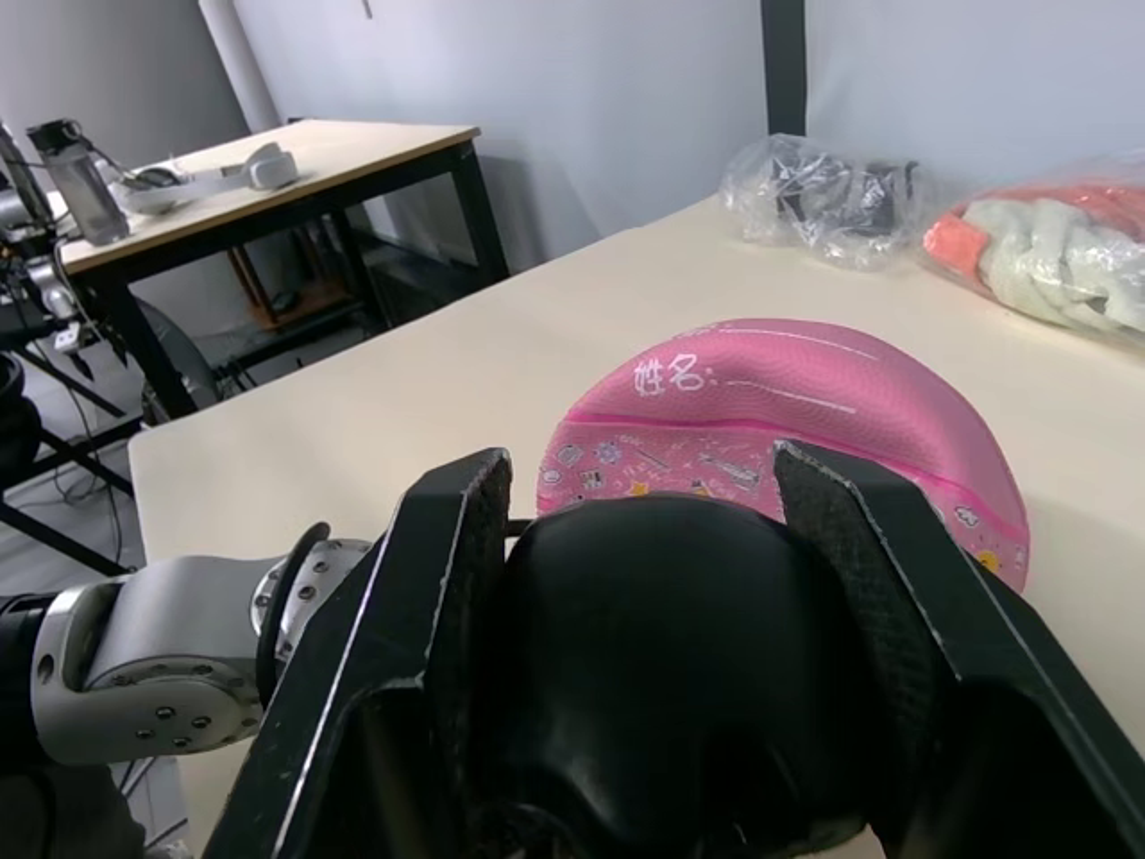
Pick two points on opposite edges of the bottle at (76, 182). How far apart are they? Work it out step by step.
Actual size ≈ 6.7 cm
Opposite edges: (59, 192), (98, 171)
Size in the image = sqrt((98 - 59)^2 + (192 - 171)^2) = 44 px
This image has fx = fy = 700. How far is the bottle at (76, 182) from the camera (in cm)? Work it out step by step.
Depth = focal length * actual size / size in the image = 700 * 6.7 / 44 = 106.6 cm
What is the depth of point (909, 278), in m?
0.59
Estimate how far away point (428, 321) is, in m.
0.73
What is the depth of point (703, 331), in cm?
25.8
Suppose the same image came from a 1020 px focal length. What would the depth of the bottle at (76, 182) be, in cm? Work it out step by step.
Depth = focal length * actual size / size in the image = 1020 * 6.7 / 44 = 155.3 cm
